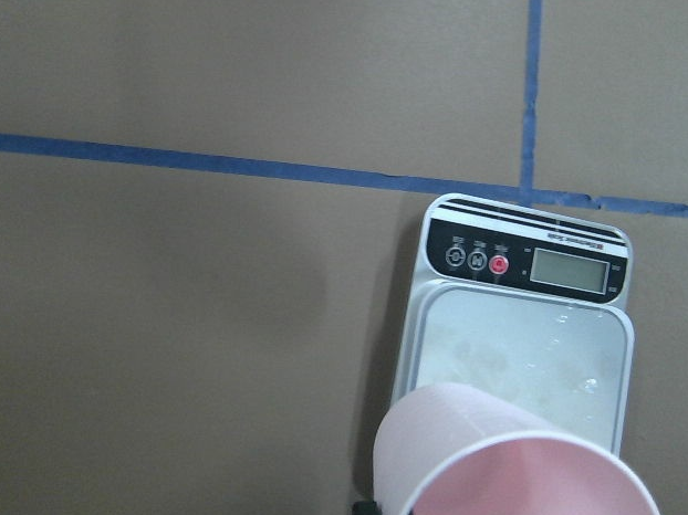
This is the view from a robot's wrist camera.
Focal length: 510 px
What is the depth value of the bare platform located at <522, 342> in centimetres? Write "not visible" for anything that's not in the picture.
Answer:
The depth is 30.6 cm.
